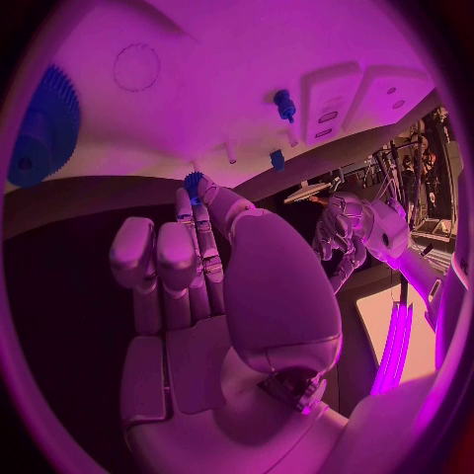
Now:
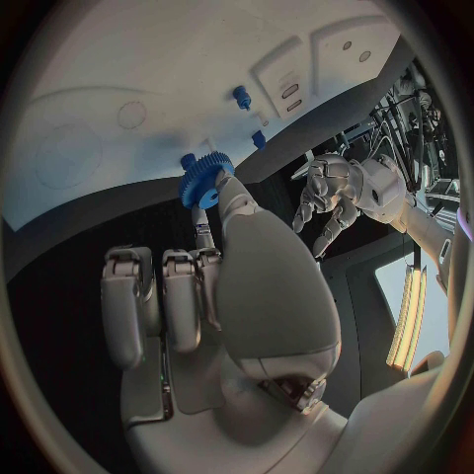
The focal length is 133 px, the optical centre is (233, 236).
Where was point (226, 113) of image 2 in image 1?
[258, 118]
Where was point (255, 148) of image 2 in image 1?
[268, 167]
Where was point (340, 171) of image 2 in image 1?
[355, 210]
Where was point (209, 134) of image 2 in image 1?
[231, 138]
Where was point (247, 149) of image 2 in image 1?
[260, 167]
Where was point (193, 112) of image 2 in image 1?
[223, 100]
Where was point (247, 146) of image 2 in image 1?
[261, 163]
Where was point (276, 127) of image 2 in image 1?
[296, 151]
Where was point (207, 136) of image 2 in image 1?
[227, 140]
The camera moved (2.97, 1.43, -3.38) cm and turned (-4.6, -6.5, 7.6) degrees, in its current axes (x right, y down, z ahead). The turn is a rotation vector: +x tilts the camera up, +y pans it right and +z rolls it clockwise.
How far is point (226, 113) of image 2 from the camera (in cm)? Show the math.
In image 1: (258, 118)
Lens distortion: too large to triangulate
Depth ≈ 12.7 cm
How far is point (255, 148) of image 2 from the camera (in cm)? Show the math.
In image 1: (268, 167)
Lens distortion: too large to triangulate
Depth ≈ 25.8 cm
